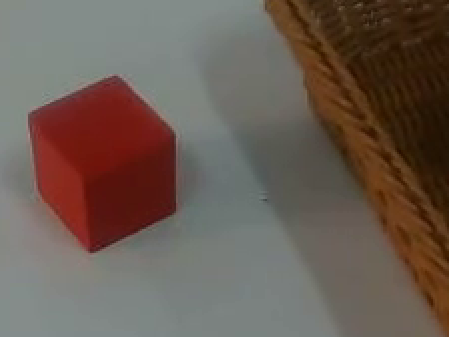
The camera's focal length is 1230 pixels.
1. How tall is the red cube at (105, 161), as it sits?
As it sits, the red cube at (105, 161) is 4.7 cm tall.
